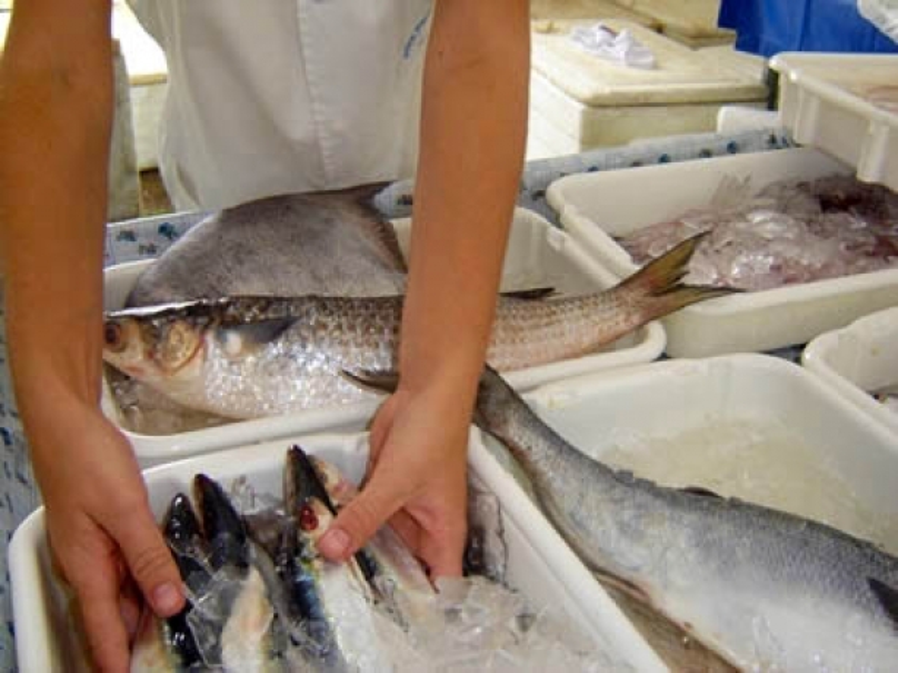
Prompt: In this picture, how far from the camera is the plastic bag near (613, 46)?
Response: From where the picture was taken, the plastic bag near (613, 46) is about 2.32m away.

